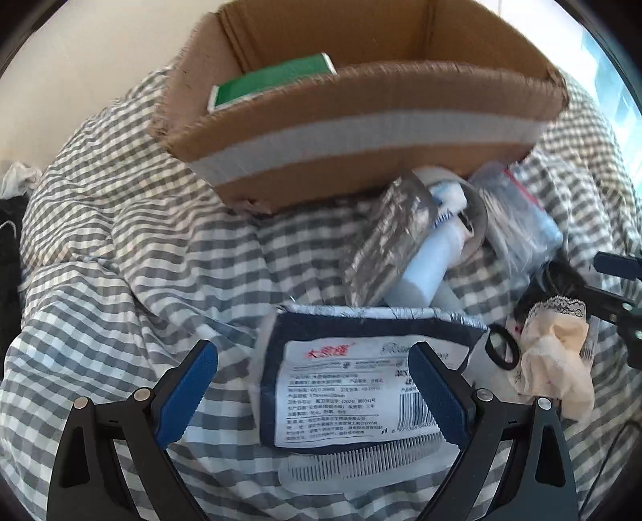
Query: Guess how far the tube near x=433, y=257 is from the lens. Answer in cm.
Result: 13.0 cm
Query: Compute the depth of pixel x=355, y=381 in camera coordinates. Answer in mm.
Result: 106 mm
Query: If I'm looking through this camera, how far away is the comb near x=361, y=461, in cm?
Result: 10.4 cm
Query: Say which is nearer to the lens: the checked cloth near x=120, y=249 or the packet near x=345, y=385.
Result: the packet
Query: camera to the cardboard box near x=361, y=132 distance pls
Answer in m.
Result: 0.108 m
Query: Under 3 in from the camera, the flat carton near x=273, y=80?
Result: no
